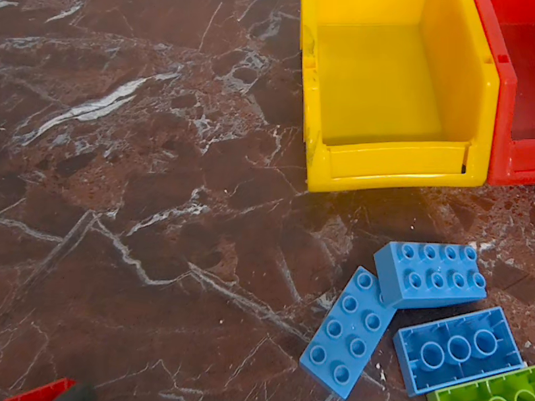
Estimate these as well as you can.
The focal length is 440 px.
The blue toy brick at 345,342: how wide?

About 1.3 in.

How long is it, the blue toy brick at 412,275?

About 2.5 in.

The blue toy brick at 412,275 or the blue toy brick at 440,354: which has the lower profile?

The blue toy brick at 440,354.

